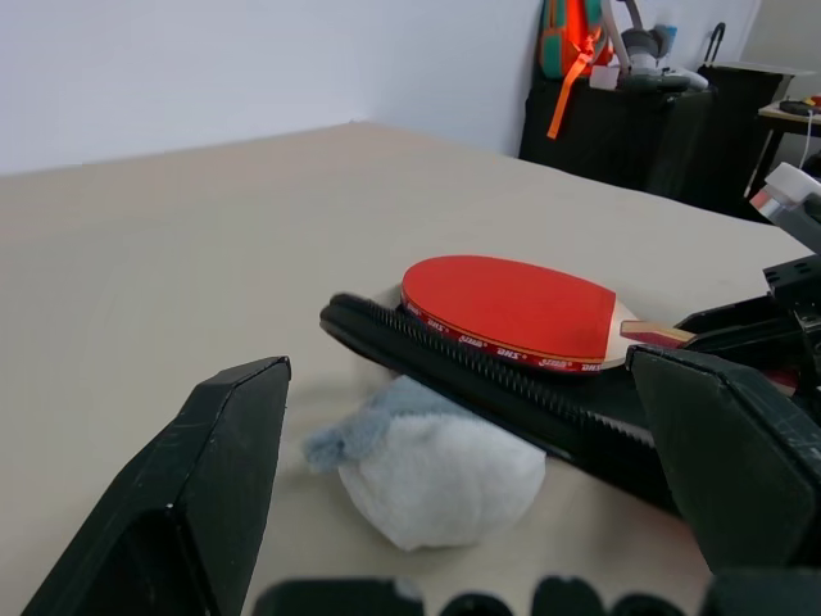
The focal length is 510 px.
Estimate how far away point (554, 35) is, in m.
1.146
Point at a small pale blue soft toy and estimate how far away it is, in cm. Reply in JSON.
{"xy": [438, 478], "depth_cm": 17.1}
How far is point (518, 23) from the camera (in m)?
1.125
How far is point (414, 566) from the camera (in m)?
0.195
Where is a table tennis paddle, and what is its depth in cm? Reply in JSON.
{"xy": [531, 315], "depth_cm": 30.8}
